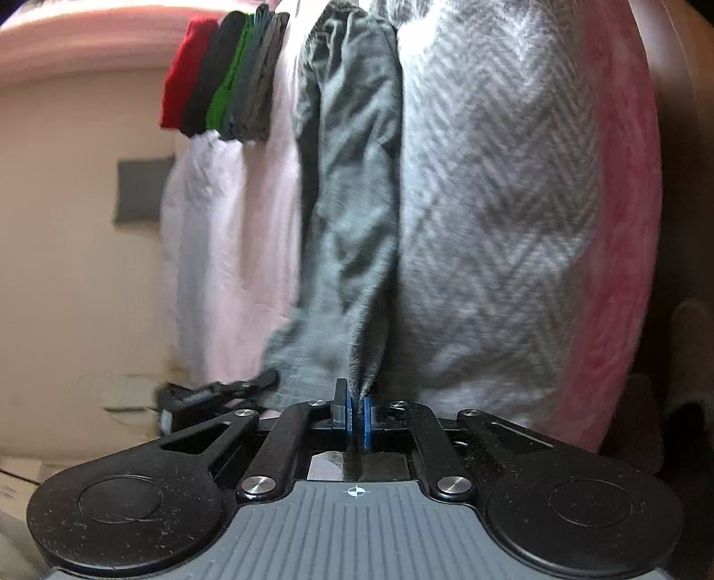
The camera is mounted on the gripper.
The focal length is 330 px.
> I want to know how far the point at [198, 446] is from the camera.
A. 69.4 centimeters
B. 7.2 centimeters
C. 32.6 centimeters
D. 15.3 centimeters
B.
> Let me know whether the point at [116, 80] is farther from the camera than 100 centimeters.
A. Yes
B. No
A.
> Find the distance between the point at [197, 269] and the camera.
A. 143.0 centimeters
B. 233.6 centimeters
A.
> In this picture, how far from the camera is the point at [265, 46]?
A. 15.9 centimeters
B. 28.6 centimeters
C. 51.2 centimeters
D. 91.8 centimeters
C.
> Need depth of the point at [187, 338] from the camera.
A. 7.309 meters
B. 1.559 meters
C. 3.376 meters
B.
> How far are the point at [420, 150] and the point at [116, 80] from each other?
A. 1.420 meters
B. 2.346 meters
B.
